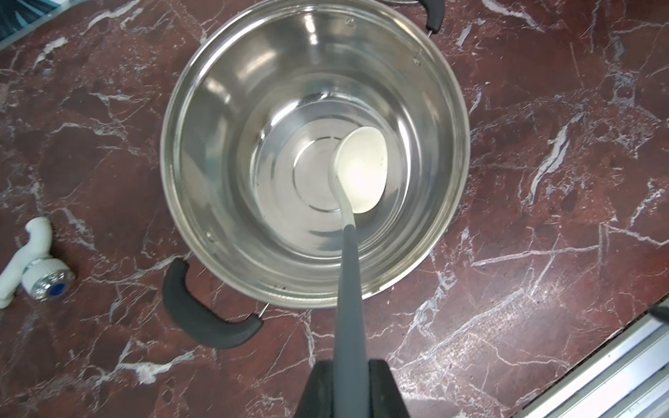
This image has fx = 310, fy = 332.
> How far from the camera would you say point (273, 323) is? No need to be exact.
0.36 meters
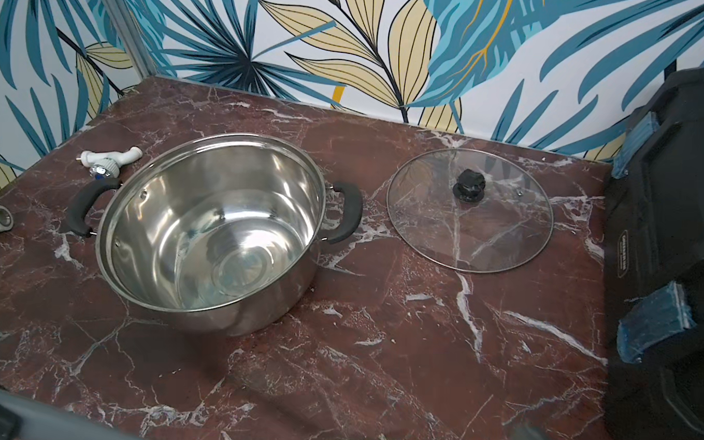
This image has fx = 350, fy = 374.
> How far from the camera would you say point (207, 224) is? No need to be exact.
0.51 meters
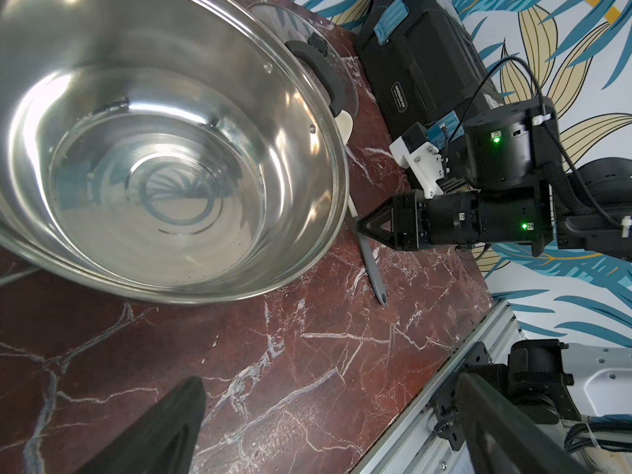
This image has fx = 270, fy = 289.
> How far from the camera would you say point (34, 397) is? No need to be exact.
0.18 meters
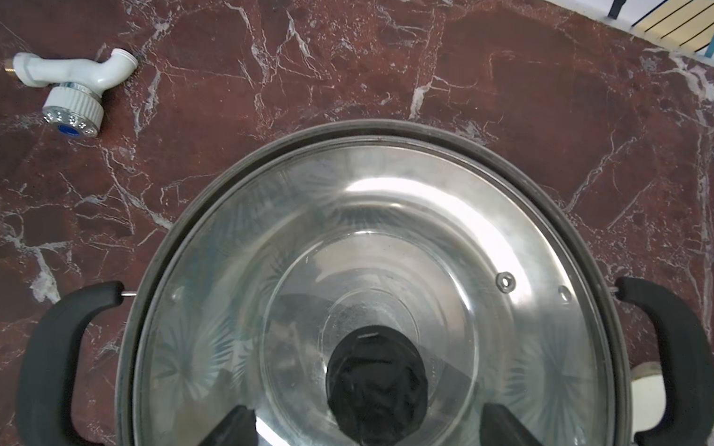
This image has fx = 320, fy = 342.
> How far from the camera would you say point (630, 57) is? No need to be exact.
0.33 meters
